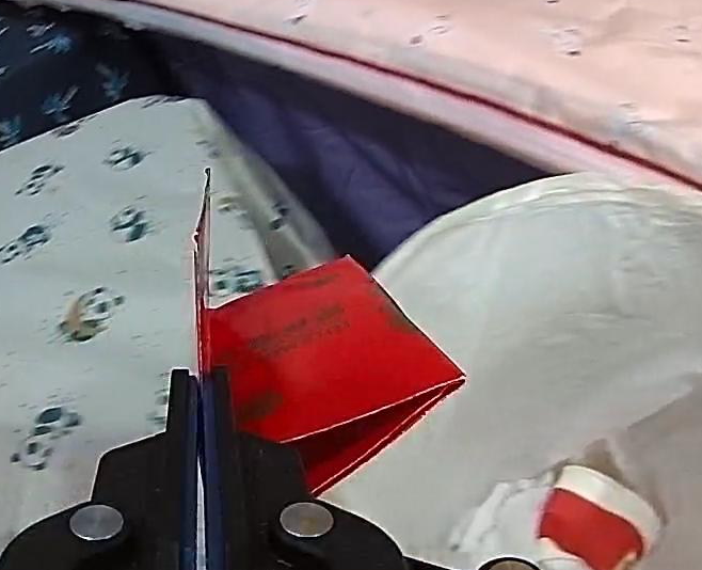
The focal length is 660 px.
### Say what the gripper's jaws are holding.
The jaws are holding the edge of a red folded card or packet.

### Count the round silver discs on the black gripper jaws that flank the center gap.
Two

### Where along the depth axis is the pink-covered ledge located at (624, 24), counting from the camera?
377 mm

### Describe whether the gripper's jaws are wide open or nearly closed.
Nearly closed

